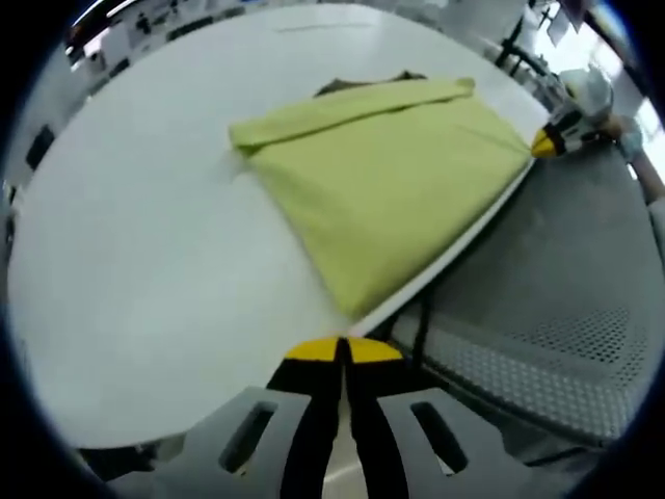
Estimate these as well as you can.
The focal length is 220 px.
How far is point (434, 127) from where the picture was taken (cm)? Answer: 19.6 cm.
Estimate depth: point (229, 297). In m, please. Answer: 0.125 m.
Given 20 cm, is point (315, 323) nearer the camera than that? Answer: Yes.
